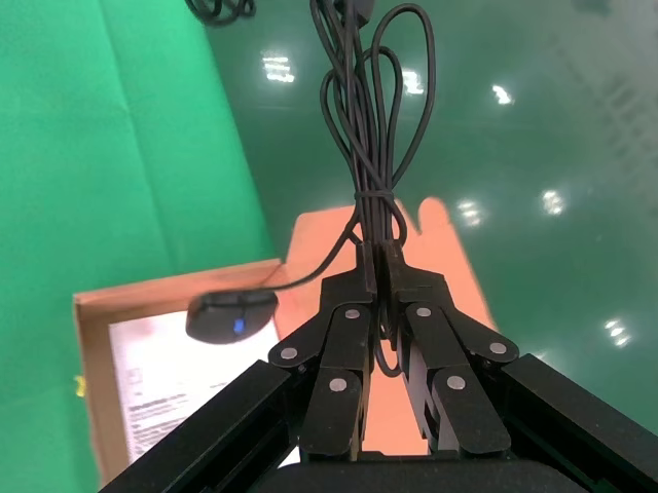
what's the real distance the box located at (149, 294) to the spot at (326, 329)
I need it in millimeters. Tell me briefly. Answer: About 302 mm apart.
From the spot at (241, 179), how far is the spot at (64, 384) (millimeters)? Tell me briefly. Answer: Roughly 264 mm.
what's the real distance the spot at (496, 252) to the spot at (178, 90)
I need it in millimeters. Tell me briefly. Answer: 479 mm or so.
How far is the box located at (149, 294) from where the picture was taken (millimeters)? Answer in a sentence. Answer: It's about 375 mm away.
